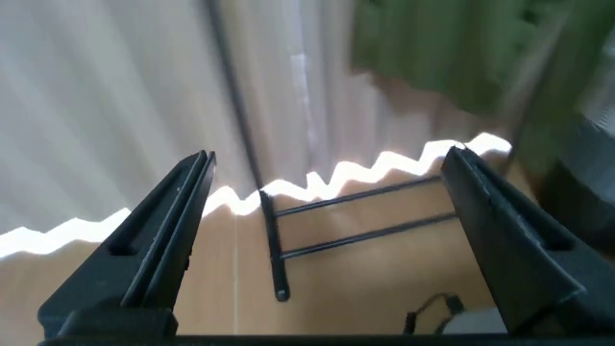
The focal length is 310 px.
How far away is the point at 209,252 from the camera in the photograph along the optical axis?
3.258 ft

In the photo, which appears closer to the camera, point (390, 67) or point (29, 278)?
point (390, 67)

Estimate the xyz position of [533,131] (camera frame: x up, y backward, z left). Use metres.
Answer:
(0.080, -0.652, -0.499)

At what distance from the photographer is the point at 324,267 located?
0.90m

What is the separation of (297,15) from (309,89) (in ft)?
0.63

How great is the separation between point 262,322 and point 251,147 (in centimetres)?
50.8

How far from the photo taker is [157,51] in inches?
28.90

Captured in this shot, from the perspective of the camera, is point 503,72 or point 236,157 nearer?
point 503,72

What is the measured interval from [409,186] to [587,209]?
46.6 cm

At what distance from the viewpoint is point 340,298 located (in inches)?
32.51

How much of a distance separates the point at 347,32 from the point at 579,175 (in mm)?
693

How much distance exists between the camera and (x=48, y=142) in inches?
33.88

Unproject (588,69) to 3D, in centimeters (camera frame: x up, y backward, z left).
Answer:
(17.0, -52.6, -49.9)

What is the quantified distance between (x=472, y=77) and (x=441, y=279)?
52.5cm

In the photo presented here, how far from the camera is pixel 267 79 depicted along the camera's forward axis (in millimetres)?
836

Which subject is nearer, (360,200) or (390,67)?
(390,67)

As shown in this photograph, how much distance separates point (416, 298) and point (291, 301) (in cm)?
33.1

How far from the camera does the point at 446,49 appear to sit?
662mm

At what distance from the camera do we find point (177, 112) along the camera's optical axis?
2.818 ft

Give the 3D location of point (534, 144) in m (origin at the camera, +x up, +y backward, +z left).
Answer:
(0.052, -0.664, -0.511)

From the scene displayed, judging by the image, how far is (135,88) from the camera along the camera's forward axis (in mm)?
779
